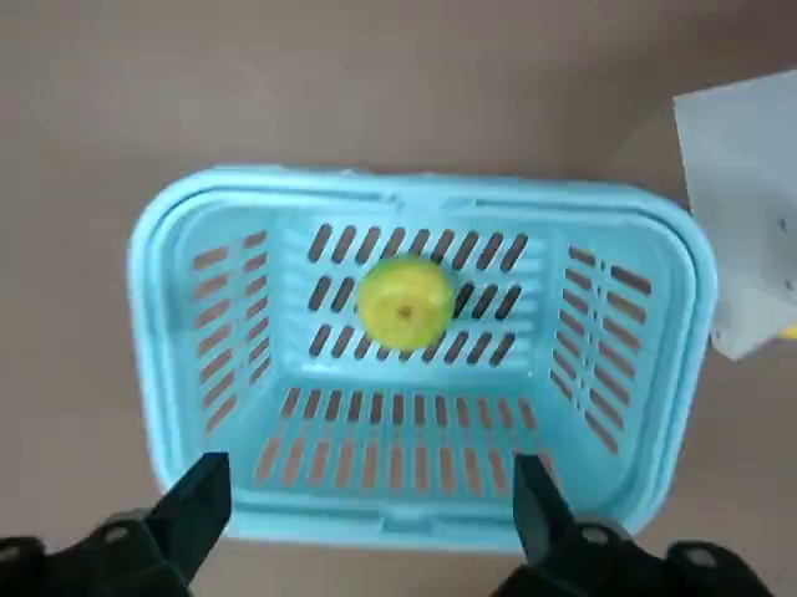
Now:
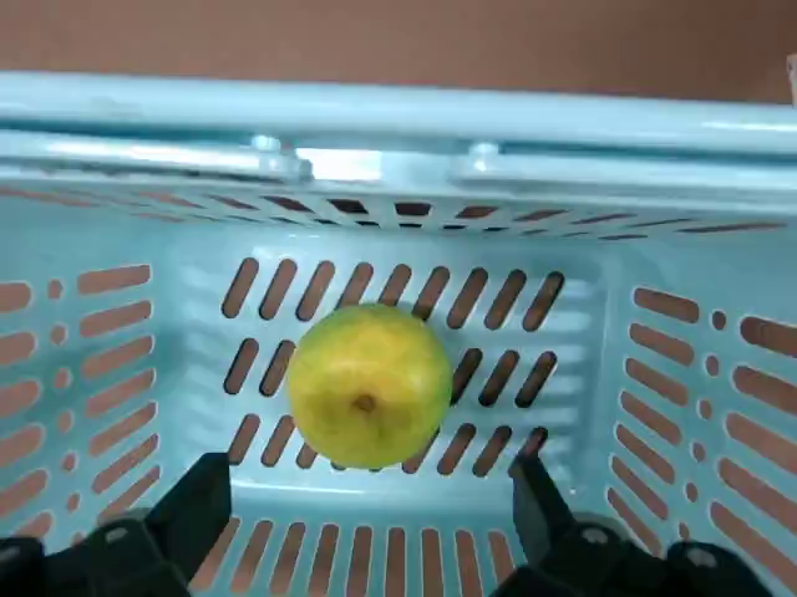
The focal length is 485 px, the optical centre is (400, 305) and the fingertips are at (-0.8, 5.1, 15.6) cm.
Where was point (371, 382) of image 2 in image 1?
[408, 301]
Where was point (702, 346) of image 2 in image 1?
[595, 280]
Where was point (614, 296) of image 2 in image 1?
[558, 250]
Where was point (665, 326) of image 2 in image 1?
[580, 269]
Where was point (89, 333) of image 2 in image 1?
[244, 273]
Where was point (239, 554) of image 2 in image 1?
[324, 410]
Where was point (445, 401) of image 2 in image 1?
[450, 315]
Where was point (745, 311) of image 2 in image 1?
[612, 261]
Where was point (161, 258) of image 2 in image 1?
[273, 224]
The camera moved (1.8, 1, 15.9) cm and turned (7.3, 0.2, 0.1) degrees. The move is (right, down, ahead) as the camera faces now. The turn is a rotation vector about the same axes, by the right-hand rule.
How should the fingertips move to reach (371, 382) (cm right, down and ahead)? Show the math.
Match in image 1: (408, 301)
Lens distortion: small
Corrected for the turn = (408, 301) rotated by (-7.3, -0.2, -0.1) degrees = (406, 363)
Shift in x = 406 - 371 = 35 px
Pixels from centre = 406 - 400 = 6 px
Depth = (focal length · move right - pixels from centre · move ahead) / shift = (485 · 1.8 - 6 · 15.9) / 35 = (873 - 95.4) / 35 = 777.6 / 35 = 22.2 cm
Right of the camera = (x - centre x) · depth / focal length = (371 - 400) · 22.2 / 485 = -1.3 cm
Down from the camera = (y - centre y) · depth / focal length = (382 - 305) · 22.2 / 485 = 3.5 cm
Offset = (right, down, depth) - fingertips = (-1.3, 3.5, 22.2) - (-0.8, 5.1, 15.6) = (-0.5, -1.6, 6.6) cm
Would the fingertips close on that exact spot? no
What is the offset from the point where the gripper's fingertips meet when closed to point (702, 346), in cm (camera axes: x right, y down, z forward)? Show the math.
Match in image 1: (595, 280)
Lens distortion: small
Corrected for the turn = (595, 280) rotated by (-7.3, -0.2, -0.1) degrees = (593, 342)
Shift in x = 593 - 702 = -109 px
Pixels from centre = 593 - 400 = 193 px
Depth = (focal length · move right - pixels from centre · move ahead) / shift = (485 · 1.8 - 193 · 15.9) / (-109) = (873 - 3068.7) / (-109) = -2195.7 / (-109) = 20.1 cm
Right of the camera = (x - centre x) · depth / focal length = (702 - 400) · 20.1 / 485 = 12.5 cm
Down from the camera = (y - centre y) · depth / focal length = (346 - 305) · 20.1 / 485 = 1.7 cm
Offset = (right, down, depth) - fingertips = (12.5, 1.7, 20.1) - (-0.8, 5.1, 15.6) = (13.3, -3.4, 4.5) cm
Would the fingertips close on that exact spot? no
